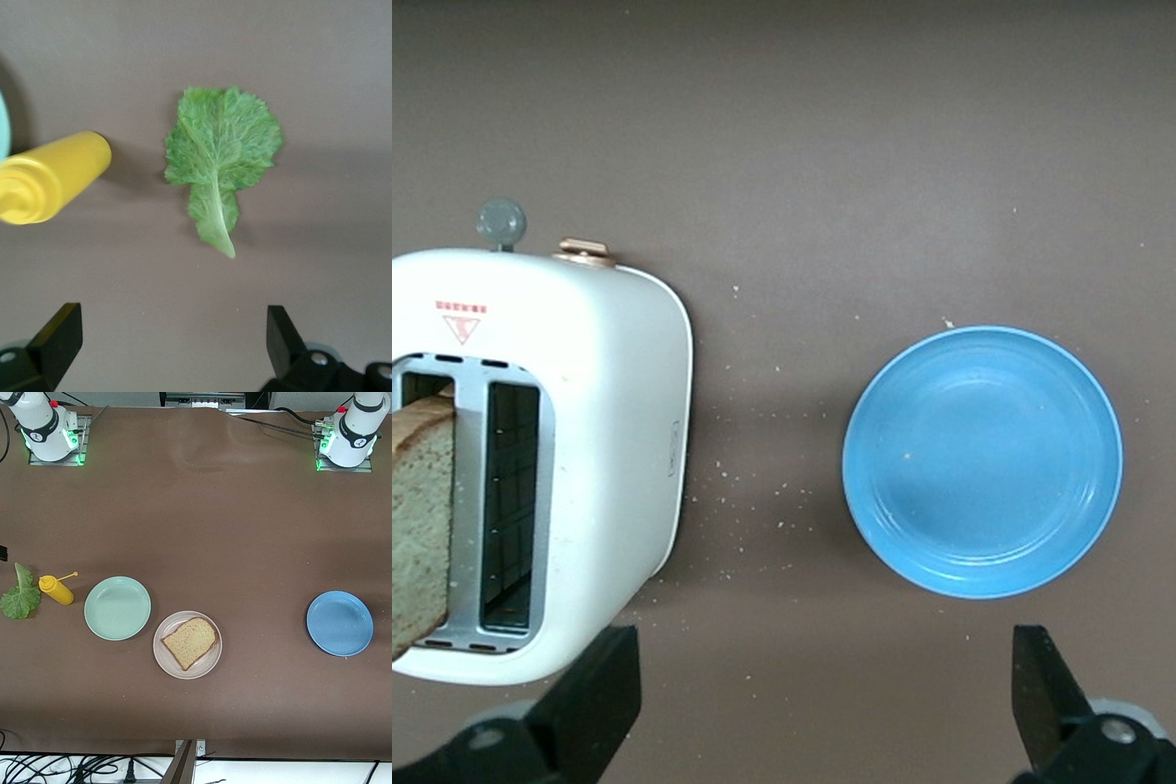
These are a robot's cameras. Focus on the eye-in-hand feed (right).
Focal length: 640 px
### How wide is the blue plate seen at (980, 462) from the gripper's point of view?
About 0.199 metres across.

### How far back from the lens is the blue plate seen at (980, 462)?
The depth is 0.467 metres.

